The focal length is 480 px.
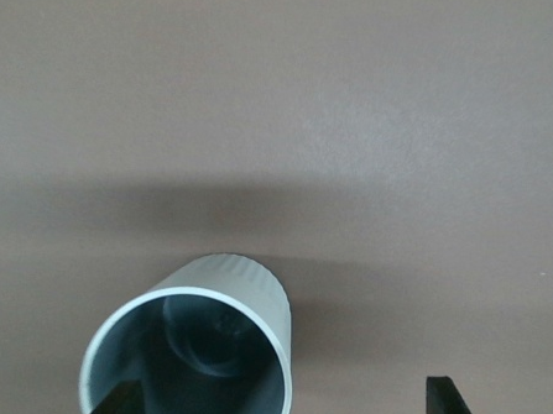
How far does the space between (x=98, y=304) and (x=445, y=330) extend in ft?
0.669

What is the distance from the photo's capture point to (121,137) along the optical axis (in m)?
0.278

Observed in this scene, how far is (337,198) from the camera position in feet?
0.891

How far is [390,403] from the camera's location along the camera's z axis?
279mm

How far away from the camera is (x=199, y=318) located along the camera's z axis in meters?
0.283

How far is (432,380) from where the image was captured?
0.140 m

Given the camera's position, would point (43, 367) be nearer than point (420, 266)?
No

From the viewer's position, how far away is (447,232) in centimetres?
26.8

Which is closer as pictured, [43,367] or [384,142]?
[384,142]

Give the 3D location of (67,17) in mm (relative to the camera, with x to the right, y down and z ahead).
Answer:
(-115, -105, 275)

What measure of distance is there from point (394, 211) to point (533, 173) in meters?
0.083

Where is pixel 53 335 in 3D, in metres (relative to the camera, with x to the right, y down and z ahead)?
(-0.130, 0.076, 0.290)

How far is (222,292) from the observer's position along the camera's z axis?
193 mm

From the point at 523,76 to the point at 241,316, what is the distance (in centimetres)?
21.2

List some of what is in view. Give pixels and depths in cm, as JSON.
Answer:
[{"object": "cup", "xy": [198, 392], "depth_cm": 26.5}]

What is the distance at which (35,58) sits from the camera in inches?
10.94

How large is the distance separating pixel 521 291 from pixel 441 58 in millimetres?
142

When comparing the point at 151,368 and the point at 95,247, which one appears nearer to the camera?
the point at 151,368
